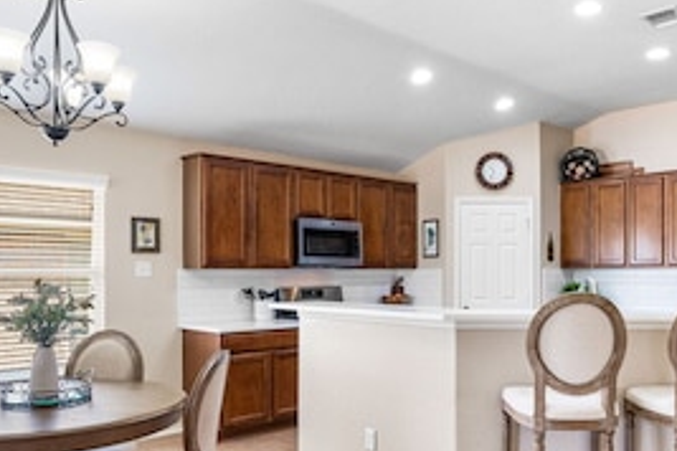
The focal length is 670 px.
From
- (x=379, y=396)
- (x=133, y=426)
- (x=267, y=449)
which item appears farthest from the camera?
(x=267, y=449)

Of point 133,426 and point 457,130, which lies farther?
point 457,130

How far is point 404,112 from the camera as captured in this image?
220 inches

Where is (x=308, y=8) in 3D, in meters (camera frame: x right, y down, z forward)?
(-0.15, -1.18, 3.81)

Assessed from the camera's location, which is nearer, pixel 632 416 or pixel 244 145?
pixel 632 416

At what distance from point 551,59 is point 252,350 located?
311cm

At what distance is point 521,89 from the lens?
5324 millimetres

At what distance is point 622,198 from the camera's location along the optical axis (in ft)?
19.1

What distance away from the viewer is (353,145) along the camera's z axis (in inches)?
242

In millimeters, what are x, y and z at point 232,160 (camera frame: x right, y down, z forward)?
(-827, -499, 5515)

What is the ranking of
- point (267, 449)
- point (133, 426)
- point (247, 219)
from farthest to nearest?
point (247, 219), point (267, 449), point (133, 426)

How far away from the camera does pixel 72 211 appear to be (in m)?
5.03

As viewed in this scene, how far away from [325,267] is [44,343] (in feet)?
11.4

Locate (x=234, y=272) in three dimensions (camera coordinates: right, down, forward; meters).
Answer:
(-0.86, 0.42, 5.80)

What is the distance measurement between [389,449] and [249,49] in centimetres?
251

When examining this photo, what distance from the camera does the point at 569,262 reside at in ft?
20.2

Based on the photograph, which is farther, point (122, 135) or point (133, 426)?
point (122, 135)

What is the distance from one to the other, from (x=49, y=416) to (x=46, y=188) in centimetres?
273

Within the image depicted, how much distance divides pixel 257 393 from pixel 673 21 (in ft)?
12.8

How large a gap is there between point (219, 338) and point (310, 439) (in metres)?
1.47

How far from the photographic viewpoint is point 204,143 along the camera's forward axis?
5620mm

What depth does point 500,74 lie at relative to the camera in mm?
4975

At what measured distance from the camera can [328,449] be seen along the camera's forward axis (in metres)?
3.78
